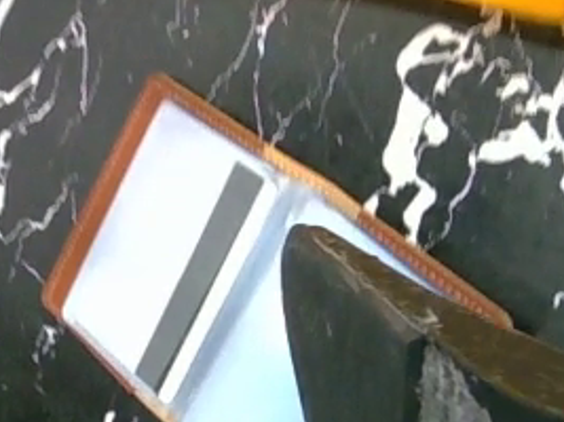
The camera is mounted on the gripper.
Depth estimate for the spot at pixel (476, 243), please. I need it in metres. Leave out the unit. 0.28
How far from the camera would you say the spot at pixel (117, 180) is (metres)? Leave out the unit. 0.34
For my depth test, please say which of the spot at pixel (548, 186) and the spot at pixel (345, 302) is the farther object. spot at pixel (548, 186)
